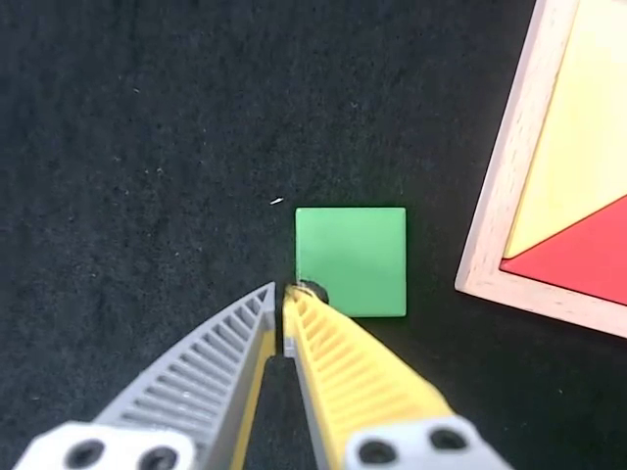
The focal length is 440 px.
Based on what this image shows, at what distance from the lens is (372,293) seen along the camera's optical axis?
0.463 feet

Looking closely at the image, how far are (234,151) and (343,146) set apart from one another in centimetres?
3.7

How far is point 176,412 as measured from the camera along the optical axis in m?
0.08

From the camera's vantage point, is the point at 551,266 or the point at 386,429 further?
the point at 551,266

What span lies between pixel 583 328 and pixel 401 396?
98mm

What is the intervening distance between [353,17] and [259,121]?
0.05 meters

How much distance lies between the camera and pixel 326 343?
10.7cm

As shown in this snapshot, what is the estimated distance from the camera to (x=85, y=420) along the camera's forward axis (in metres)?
0.15

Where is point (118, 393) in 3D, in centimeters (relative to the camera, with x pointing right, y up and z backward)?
(-6.2, -5.5, -15.1)

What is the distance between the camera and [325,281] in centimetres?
14.1

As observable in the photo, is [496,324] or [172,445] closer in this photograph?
[172,445]

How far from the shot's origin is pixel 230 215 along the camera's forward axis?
15.1 centimetres

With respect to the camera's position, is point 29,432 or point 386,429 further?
point 29,432

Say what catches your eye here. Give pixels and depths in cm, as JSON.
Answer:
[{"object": "green square", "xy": [352, 258], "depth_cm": 14.1}]

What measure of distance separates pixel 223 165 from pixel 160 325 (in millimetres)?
58

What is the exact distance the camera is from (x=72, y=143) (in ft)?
0.50

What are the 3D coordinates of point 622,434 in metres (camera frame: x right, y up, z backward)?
(0.109, -0.070, -0.151)

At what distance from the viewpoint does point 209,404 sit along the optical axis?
8.5 cm
